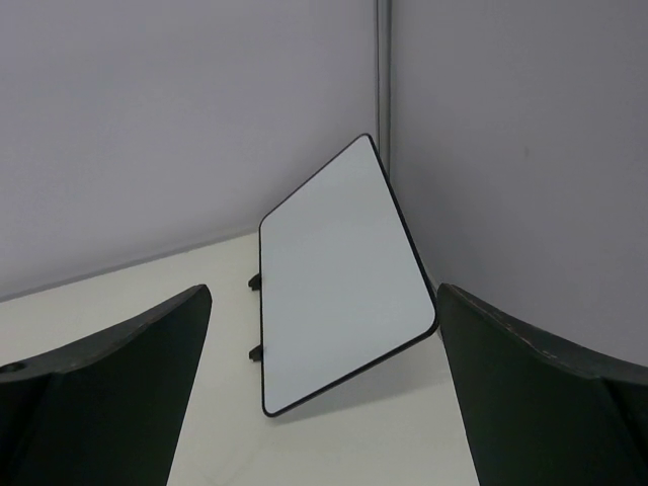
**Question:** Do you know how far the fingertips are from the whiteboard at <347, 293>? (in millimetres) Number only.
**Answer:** 406

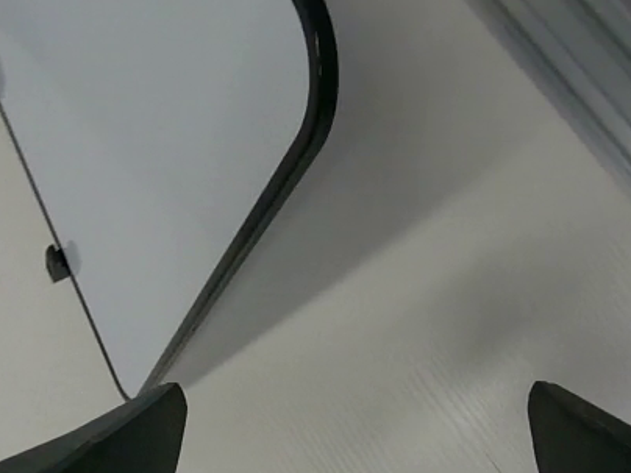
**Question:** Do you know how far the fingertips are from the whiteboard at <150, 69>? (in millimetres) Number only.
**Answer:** 145

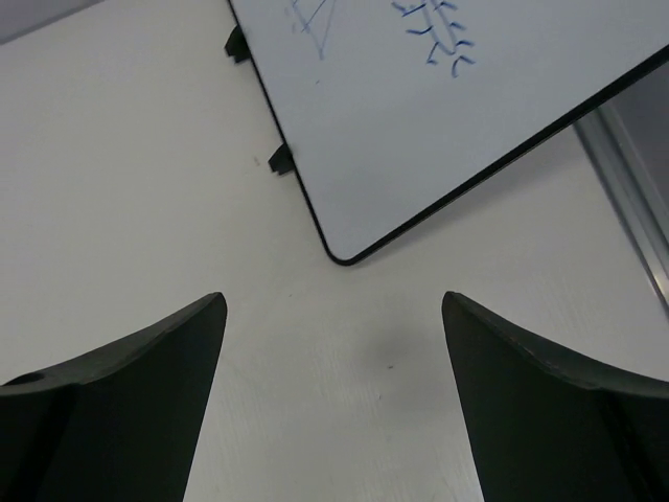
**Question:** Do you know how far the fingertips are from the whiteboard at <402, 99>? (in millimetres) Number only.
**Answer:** 196

